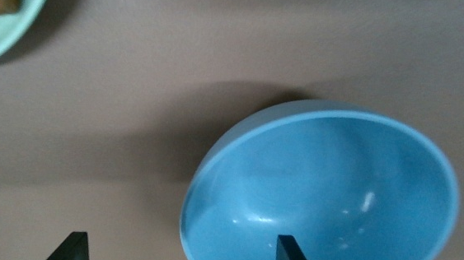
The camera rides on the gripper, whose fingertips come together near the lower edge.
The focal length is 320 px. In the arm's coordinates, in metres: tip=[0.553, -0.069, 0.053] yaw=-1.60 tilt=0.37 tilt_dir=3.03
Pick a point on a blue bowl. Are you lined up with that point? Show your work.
Blue bowl: at (324, 211)
Where the gripper would land: (183, 244)
Offset right in the picture ≈ 0.089 m
Offset up in the picture ≈ -0.014 m (as if seen from straight overhead; perspective puts the point's pixel above the landing spot)
Picture right, in the arm's axes = (cos(yaw), sin(yaw)) = (cos(-1.60), sin(-1.60)) = (-0.029, -1.000)
Picture up, in the arm's axes = (-sin(yaw), cos(yaw)) = (1.000, -0.029)
Move = offset right * picture right + offset up * picture up = 0.089 * (-0.029, -1.000) + (-0.014) * (1.000, -0.029) = (-0.017, -0.089) m
Goal = tip + move = (0.553, -0.069) + (-0.017, -0.089) = (0.536, -0.158) m
Length of the move = sqrt((-0.017)^2 + (-0.089)^2) = 0.091 m
Lined up (within 0.02 m)? 0.091 >= 0.02, so no
